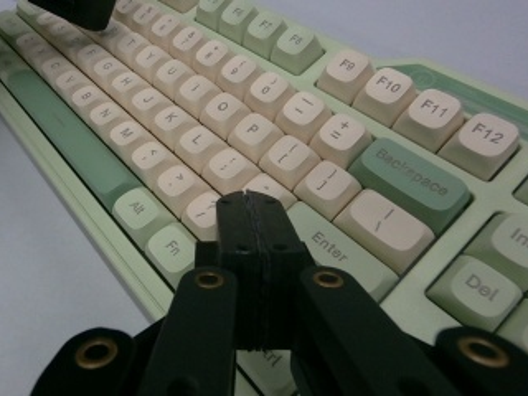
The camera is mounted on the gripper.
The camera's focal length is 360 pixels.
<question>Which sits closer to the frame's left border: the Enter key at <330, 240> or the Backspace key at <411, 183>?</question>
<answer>the Enter key</answer>
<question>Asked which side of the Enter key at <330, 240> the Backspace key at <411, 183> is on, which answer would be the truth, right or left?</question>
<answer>right</answer>
